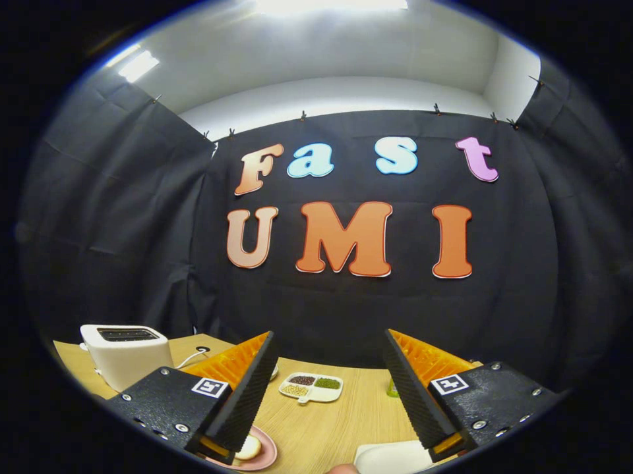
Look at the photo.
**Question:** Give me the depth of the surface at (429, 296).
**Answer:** That's 27 in.

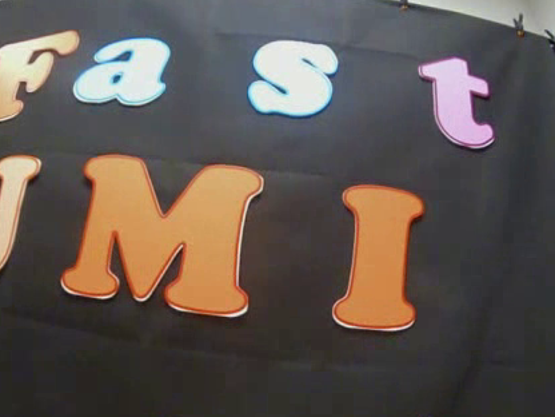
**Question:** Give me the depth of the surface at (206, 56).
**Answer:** That's 41 in.

